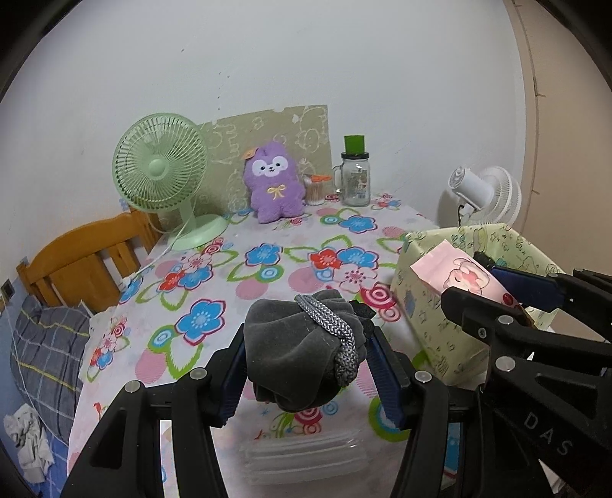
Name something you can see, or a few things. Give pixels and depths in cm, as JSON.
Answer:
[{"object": "floral table", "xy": [268, 261], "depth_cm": 42.7}, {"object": "grey pouch", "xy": [302, 345], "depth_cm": 8.8}]

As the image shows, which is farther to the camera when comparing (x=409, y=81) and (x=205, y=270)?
(x=409, y=81)

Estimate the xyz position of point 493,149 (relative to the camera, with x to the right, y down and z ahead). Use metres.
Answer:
(0.831, -0.533, 0.711)

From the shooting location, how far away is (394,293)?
0.982 feet

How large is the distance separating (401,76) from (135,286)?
94.4 cm

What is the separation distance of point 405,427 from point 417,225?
49.5 cm

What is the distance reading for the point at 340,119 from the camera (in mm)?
593

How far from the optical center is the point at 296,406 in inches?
3.20

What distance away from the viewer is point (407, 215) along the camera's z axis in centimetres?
53.4

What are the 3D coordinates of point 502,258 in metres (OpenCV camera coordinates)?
(0.298, -0.015, 0.271)

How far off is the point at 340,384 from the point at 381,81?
0.797 metres

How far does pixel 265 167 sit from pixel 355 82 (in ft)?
1.274

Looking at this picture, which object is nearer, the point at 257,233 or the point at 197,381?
the point at 197,381

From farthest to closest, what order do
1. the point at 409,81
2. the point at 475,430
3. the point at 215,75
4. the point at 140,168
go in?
the point at 409,81 → the point at 215,75 → the point at 140,168 → the point at 475,430

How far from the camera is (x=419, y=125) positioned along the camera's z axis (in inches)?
24.89

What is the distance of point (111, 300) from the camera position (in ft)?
2.229

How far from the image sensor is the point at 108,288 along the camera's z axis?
655 mm

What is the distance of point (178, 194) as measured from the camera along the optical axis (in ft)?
1.383
